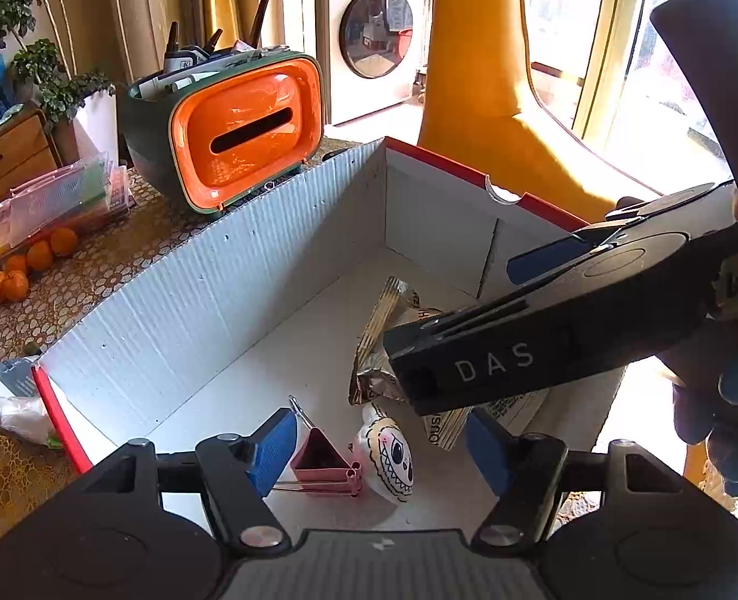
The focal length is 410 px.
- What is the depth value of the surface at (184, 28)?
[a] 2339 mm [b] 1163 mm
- b
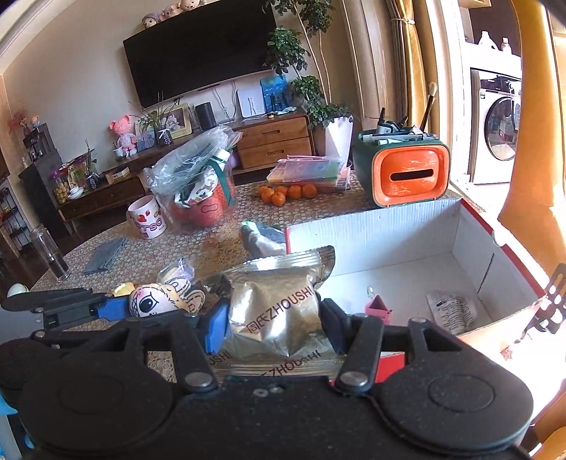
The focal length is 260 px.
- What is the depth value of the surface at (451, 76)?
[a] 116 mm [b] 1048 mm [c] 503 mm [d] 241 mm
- b
